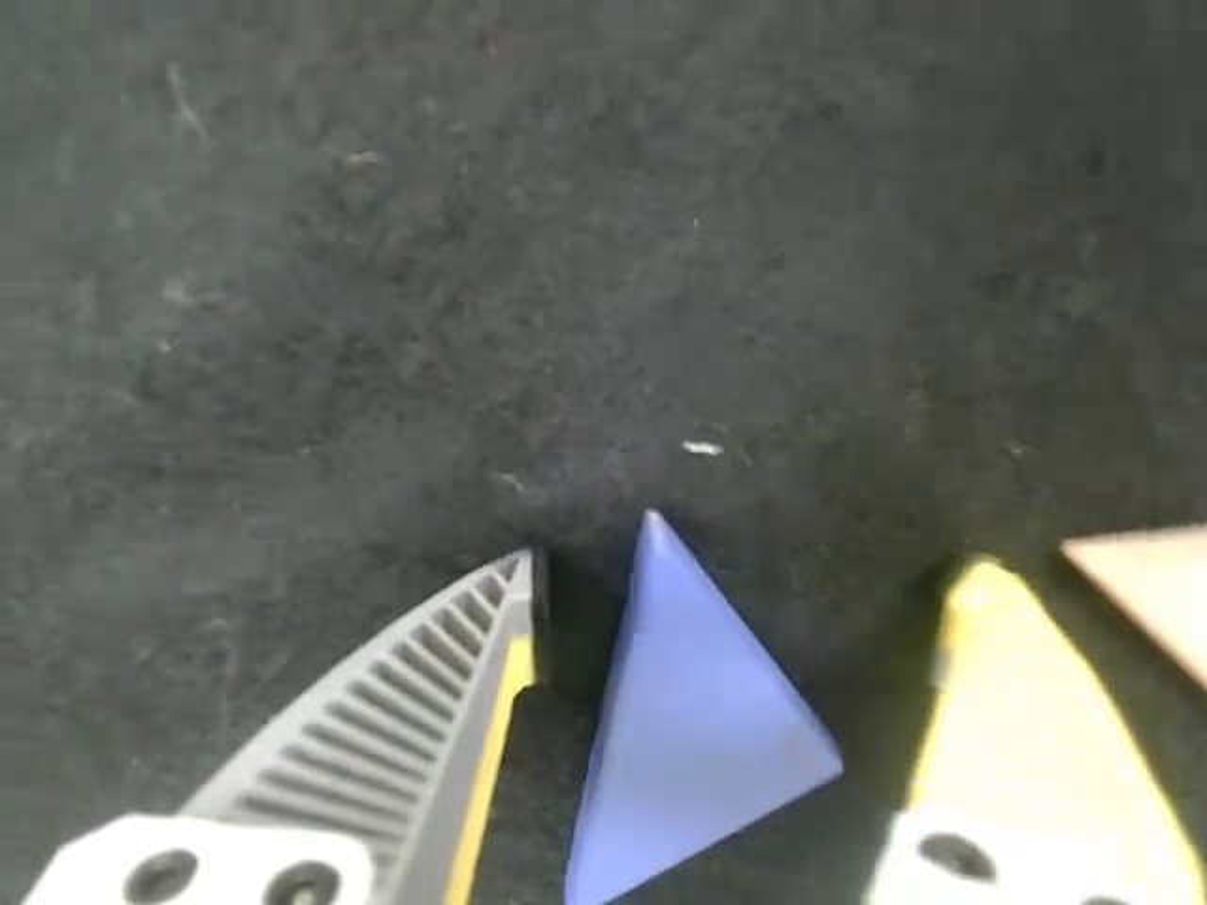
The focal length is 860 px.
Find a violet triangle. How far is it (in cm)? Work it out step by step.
Position in the image: (691, 728)
Edge pixels: (603, 706), (842, 758)
Apparent size = sqrt((842 - 603)^2 + (758 - 706)^2) = 245 px
Actual size: about 3.6 cm
Distance = focal length * actual size / apparent size = 860 * 3.6 / 245 = 12.6 cm
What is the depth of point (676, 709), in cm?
11.7
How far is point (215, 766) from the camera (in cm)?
11.8
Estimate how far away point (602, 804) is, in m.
0.123
